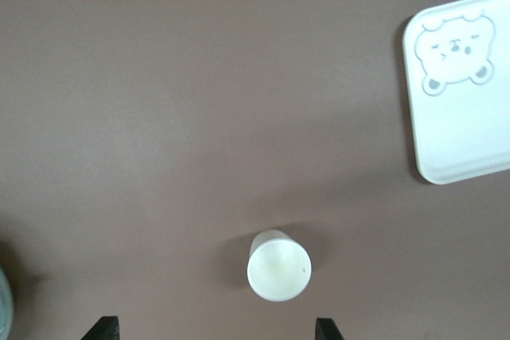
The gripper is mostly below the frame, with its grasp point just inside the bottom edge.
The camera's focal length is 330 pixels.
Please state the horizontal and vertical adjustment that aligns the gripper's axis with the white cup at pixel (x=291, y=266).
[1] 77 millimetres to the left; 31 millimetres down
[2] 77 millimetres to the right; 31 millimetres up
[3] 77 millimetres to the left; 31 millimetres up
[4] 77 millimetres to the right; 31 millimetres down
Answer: 4
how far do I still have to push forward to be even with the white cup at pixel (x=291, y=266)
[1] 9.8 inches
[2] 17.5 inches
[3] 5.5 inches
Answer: 1
